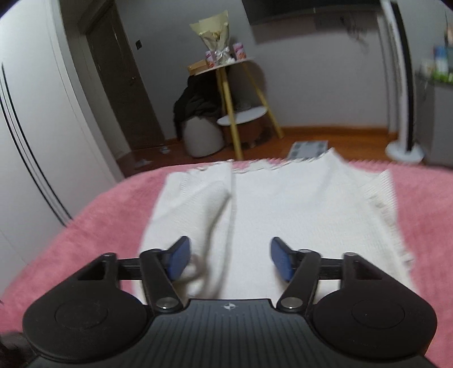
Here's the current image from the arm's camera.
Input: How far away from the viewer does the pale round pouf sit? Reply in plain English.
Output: About 171 centimetres.
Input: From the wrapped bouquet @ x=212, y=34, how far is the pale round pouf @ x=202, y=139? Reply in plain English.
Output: Best guess: 86 centimetres.
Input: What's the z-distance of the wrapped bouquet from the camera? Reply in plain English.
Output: That's 116 centimetres.
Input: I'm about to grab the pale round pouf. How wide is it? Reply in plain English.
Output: Best guess: 36 centimetres.
